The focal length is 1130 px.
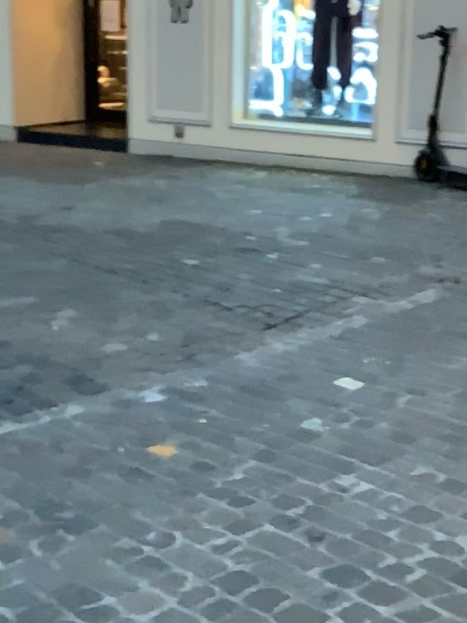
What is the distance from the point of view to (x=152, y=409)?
3.84 m

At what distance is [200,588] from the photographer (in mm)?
2625

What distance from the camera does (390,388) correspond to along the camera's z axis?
4.03 metres

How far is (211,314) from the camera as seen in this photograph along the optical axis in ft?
16.4

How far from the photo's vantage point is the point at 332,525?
2.94m

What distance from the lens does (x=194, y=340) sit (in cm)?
462

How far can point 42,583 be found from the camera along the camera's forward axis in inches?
105
